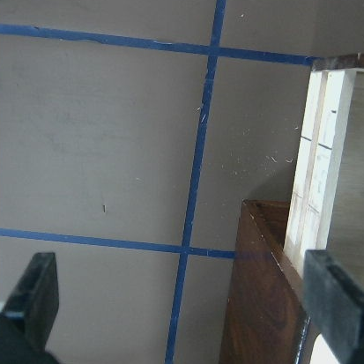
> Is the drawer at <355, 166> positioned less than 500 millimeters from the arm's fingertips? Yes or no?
Yes.
